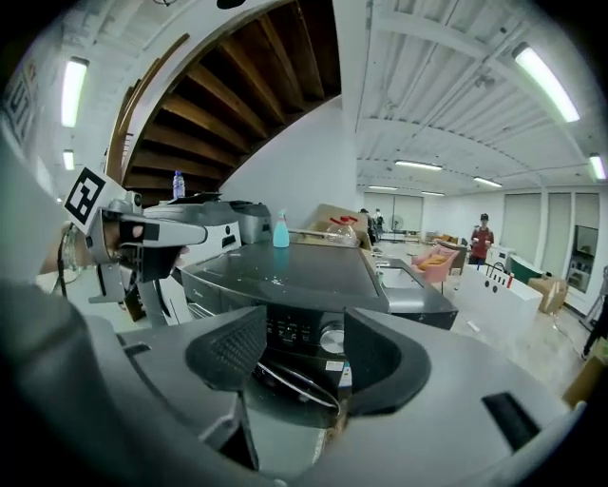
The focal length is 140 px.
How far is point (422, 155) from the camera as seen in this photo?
8.485ft

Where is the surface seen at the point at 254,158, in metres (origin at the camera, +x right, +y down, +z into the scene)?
(-0.642, -1.040, 1.646)

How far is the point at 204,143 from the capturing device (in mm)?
1151

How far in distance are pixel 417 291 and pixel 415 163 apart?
10.579 ft

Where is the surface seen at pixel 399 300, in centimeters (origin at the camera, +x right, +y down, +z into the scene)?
(55.5, 35.2, 71.8)

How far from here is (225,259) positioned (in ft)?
1.653

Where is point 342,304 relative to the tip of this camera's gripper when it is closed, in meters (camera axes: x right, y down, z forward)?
(0.084, 0.078, 0.165)

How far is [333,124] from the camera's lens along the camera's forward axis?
1.480 m

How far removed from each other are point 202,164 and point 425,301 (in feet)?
7.993

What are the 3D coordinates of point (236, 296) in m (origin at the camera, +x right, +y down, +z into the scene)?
(-0.157, 0.130, 0.300)

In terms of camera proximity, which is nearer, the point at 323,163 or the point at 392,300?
the point at 392,300

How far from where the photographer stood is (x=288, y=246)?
73.0 centimetres

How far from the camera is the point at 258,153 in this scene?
162.3 centimetres

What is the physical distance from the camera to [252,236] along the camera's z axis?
4.263ft

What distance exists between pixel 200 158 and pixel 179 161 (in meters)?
0.265

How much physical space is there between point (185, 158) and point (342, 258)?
1806mm

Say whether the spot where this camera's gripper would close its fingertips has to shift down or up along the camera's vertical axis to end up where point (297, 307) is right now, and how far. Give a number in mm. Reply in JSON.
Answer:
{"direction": "down", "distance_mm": 80}

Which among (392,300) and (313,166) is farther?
(313,166)

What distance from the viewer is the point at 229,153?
152.2 cm

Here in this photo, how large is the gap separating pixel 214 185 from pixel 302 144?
1351mm

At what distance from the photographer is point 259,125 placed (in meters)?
1.315

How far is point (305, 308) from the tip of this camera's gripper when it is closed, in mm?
179

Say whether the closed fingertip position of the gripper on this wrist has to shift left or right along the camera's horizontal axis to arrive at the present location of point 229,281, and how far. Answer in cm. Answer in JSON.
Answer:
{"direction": "left", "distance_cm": 18.9}

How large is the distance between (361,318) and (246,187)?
2016 millimetres

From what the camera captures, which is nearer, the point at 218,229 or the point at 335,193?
the point at 218,229

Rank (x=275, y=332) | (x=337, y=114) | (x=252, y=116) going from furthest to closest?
1. (x=337, y=114)
2. (x=252, y=116)
3. (x=275, y=332)

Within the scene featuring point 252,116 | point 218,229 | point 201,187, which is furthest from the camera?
point 201,187
